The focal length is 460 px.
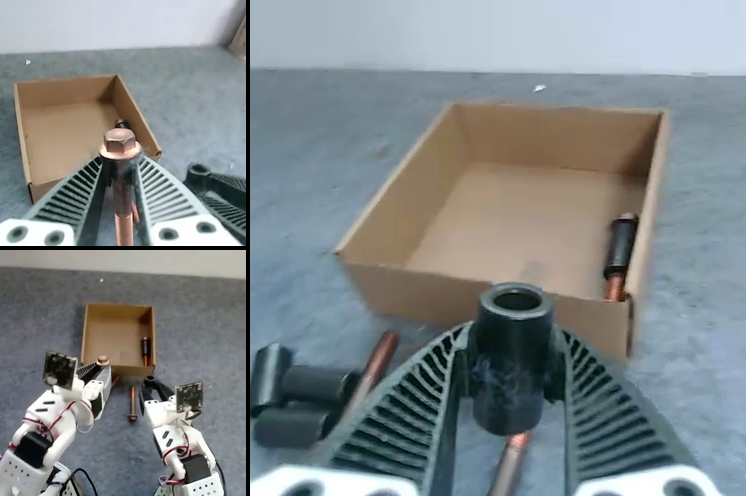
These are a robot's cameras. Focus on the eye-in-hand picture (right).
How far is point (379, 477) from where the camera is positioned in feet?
0.245

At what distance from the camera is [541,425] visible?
21.3 centimetres

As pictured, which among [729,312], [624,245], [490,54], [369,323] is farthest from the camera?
[490,54]

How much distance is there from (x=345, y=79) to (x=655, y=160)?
1.339 feet

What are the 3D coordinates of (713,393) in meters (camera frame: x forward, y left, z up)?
(0.206, -0.098, -0.066)

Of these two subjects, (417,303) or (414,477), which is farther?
(417,303)

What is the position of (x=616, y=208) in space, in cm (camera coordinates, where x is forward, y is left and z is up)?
(30.3, -7.8, 2.6)

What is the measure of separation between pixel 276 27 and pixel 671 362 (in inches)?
21.77

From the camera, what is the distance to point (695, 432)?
19.6cm

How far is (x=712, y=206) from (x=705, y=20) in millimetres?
187

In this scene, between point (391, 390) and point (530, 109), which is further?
point (530, 109)

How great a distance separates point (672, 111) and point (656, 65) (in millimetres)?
67

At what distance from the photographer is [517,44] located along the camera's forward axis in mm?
452

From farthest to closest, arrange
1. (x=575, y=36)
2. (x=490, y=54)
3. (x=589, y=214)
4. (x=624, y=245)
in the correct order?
1. (x=490, y=54)
2. (x=575, y=36)
3. (x=589, y=214)
4. (x=624, y=245)

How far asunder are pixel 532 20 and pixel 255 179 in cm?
28.1

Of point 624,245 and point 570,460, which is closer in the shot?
point 570,460

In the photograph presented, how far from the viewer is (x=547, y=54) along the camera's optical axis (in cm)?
44.6

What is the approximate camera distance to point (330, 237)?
0.341 m

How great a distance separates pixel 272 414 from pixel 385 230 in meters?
0.107

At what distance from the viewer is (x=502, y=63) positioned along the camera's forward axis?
471 millimetres

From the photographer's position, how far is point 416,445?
8.5cm

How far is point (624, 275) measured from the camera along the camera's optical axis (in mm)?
248

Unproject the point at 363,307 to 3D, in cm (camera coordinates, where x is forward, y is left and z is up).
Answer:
(28.6, 7.9, -3.5)
